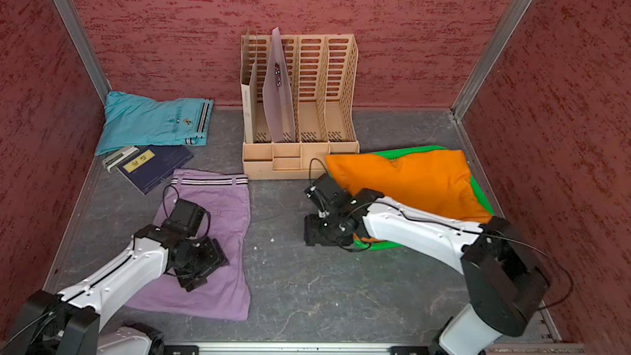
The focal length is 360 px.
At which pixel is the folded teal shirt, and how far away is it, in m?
(130, 121), 1.155 m
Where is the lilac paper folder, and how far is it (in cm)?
(279, 121), 119.1 cm
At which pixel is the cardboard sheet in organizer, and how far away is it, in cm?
(249, 93), 87.3 cm
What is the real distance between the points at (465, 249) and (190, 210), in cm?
47.7
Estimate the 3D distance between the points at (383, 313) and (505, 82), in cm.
73.0
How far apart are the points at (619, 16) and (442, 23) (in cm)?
38.3
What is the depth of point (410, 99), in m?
1.24
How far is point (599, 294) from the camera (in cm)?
74.5
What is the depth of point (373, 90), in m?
1.22
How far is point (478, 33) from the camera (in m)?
1.04
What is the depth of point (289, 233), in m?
0.96
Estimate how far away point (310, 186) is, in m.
0.72
